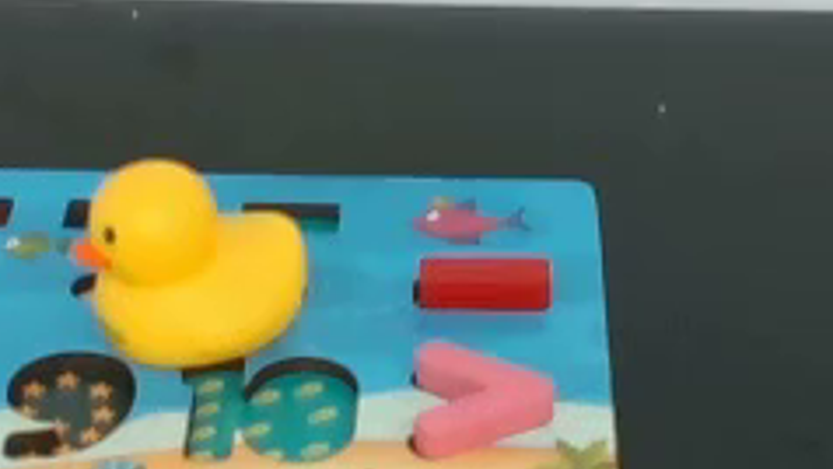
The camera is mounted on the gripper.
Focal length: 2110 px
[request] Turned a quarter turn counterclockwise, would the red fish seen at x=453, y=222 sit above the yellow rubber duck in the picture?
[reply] Yes.
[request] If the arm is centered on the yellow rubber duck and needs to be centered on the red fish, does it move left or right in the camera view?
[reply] Right.
